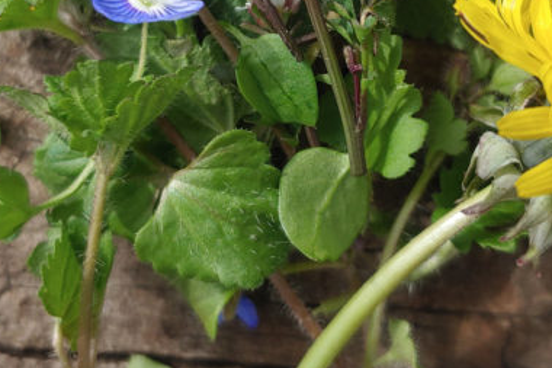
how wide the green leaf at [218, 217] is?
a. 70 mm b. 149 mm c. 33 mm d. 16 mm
d
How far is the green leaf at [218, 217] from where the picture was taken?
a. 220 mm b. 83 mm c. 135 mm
c
